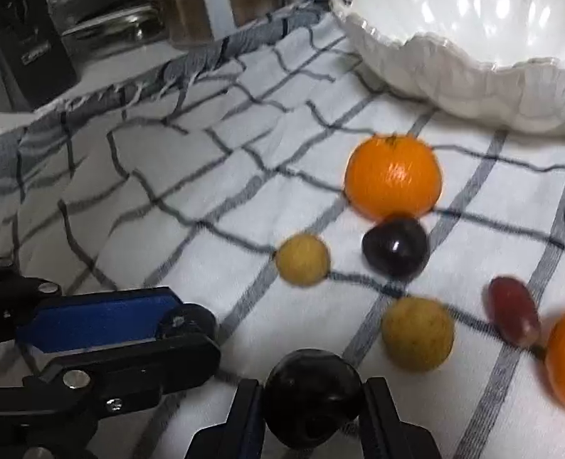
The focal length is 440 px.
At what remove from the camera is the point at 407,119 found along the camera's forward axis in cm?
28.6

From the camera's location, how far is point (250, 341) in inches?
6.90

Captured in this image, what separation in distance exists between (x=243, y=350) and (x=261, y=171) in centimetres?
12.4

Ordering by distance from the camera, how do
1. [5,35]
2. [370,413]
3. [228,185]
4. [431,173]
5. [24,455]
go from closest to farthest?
[24,455]
[370,413]
[431,173]
[228,185]
[5,35]

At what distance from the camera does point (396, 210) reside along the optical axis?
0.198 metres

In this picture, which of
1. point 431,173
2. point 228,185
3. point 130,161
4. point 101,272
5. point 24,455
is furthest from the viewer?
point 130,161

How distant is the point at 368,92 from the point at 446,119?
0.231ft

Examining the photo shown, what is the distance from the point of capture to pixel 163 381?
0.123 metres

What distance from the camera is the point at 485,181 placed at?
22.5 centimetres

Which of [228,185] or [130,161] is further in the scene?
[130,161]

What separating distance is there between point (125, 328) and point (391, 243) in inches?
4.25

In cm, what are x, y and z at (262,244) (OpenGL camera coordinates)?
(-1.0, -0.7, -21.6)

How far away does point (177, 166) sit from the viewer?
286 millimetres

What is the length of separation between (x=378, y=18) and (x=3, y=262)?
1.114 feet

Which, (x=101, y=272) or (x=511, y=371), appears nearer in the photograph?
(x=511, y=371)

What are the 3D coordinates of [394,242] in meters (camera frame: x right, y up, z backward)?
(0.046, -0.005, -0.175)

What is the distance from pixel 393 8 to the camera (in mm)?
361

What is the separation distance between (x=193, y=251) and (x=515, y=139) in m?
0.210

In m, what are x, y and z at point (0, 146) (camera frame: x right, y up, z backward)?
(-0.315, 0.100, -0.411)

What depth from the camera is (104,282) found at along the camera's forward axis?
213 millimetres

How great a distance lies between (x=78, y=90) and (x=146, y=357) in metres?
0.505

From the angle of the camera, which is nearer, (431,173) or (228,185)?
(431,173)

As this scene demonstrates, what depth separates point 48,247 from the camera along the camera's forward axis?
9.85 inches
